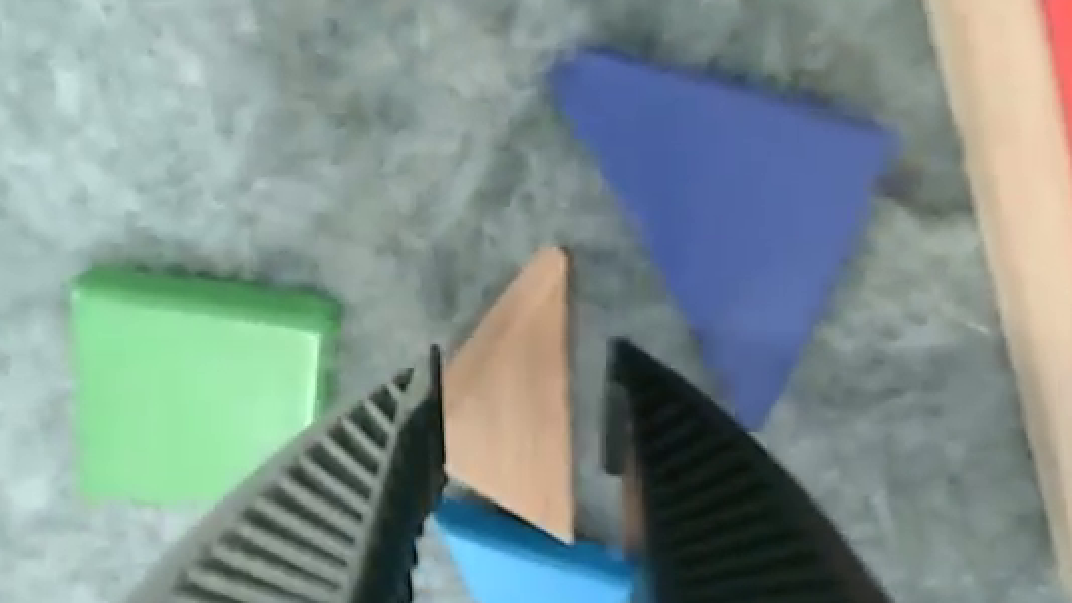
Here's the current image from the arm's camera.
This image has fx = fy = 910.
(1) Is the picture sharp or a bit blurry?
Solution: The picture is a bit blurry, with soft edges on the objects.
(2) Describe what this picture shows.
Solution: A gripper's two dark ridged jaws reach over a mottled grey surface with flat colourful shapes on it, including a green square and a dark blue triangle.
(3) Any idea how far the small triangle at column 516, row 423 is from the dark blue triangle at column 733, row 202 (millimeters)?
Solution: Just about 43 mm.
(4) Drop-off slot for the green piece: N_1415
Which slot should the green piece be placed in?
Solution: Slot N_1415
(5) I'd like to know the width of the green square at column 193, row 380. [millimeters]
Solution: Roughly 32 mm.
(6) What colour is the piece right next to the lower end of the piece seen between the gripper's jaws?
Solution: Blue
